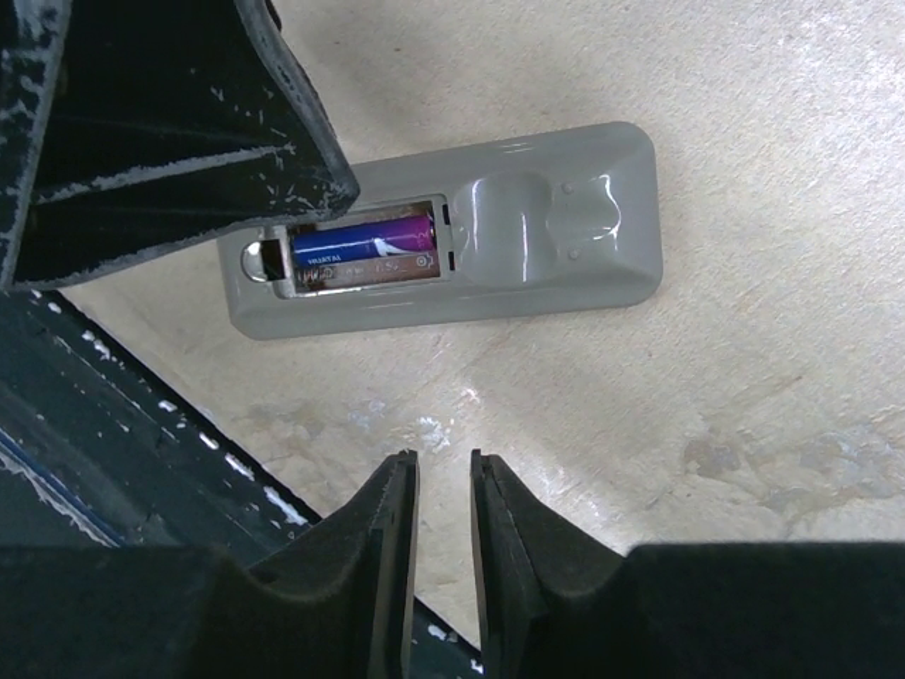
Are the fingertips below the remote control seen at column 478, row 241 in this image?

Yes.

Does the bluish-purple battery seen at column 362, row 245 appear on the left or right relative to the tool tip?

Left.

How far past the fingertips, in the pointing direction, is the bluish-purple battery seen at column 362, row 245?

6.0 cm.

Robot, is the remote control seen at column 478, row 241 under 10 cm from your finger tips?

Yes.

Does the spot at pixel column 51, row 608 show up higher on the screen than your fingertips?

No.

